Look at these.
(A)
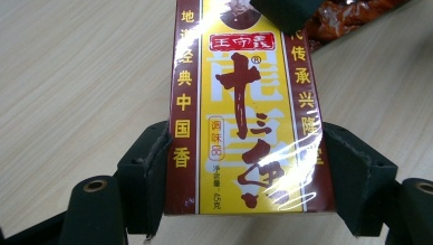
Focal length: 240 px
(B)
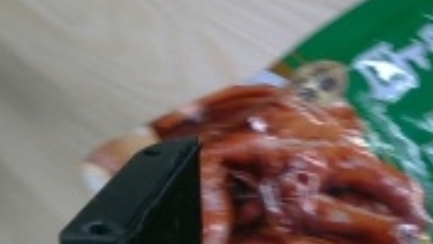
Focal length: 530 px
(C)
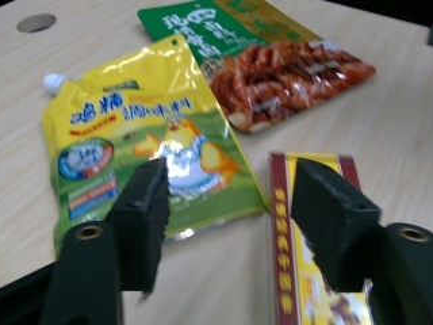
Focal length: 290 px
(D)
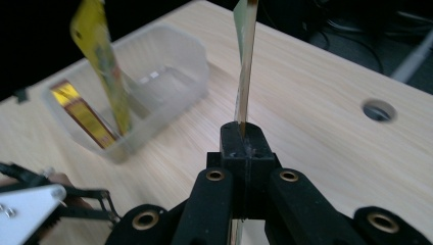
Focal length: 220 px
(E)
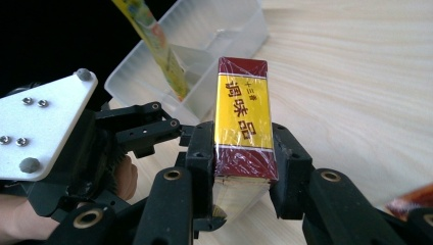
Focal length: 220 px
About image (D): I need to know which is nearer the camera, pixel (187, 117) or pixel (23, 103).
Pixel (187, 117)
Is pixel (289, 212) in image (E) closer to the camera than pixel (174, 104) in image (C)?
Yes
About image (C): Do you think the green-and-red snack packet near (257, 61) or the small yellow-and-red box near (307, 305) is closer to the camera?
The small yellow-and-red box
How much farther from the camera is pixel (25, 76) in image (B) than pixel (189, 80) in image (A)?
17.2 centimetres
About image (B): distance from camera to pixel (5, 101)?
~25.8 centimetres
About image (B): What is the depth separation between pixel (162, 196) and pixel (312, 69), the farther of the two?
~12.0 centimetres
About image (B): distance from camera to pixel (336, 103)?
~18.8 centimetres
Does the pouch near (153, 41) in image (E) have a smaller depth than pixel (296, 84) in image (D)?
Yes
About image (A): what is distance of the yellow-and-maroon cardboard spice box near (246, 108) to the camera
~8.4 centimetres
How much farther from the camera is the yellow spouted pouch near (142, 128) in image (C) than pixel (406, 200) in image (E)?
7.5 centimetres
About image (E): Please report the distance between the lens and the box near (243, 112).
~9.2 centimetres
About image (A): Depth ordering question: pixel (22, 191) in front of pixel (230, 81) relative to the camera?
No
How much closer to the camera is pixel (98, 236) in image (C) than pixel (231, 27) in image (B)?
16.7 centimetres
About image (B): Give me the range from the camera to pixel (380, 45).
~19.2 centimetres
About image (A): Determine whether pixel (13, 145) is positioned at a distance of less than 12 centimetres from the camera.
No
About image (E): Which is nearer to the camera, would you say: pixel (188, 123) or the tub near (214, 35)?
Pixel (188, 123)
